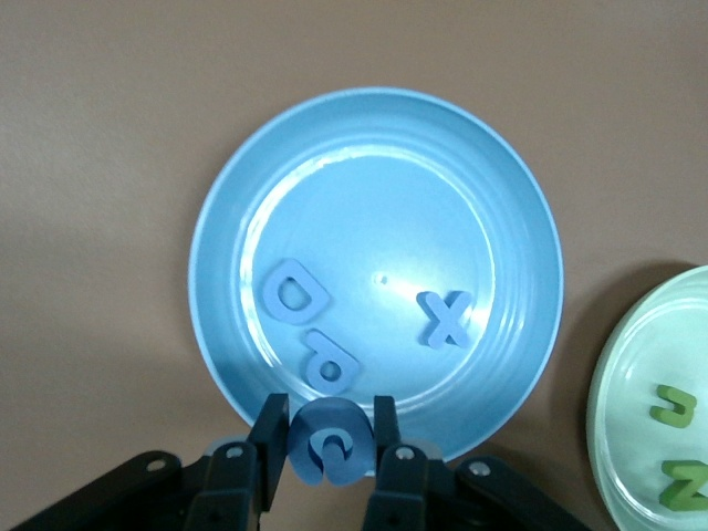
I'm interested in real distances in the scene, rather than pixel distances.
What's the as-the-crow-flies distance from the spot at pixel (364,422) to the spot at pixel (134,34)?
approx. 22.3 centimetres
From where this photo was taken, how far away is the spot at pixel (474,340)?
approx. 24.7 centimetres
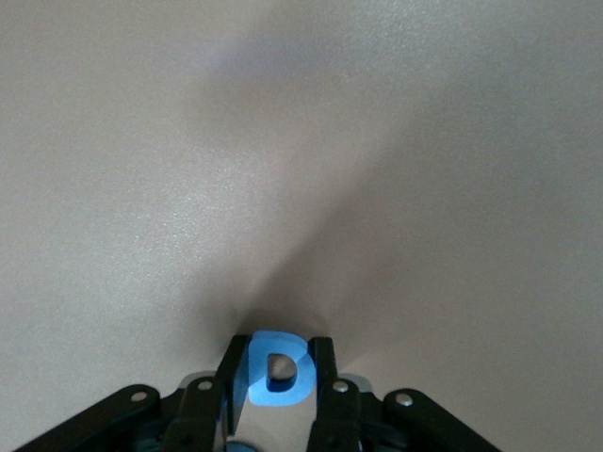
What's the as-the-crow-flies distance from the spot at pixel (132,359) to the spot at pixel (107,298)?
approx. 2.9 centimetres
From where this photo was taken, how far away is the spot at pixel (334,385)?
approx. 11.8 centimetres
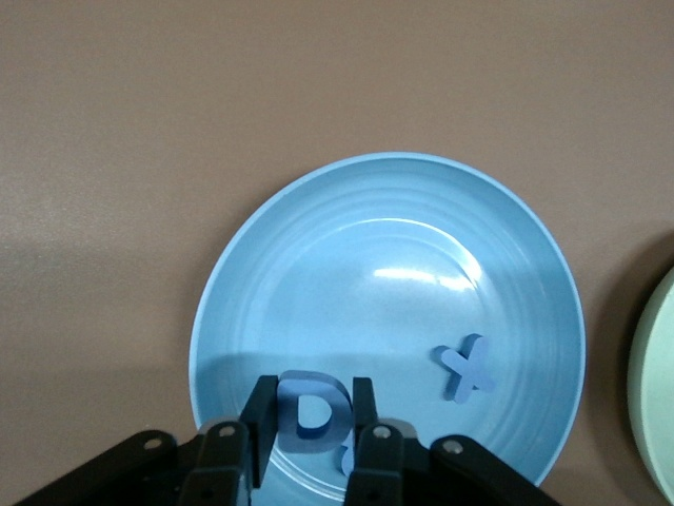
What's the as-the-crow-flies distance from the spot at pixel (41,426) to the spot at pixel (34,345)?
approx. 3.8 centimetres
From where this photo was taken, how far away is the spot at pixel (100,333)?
approx. 19.3 centimetres
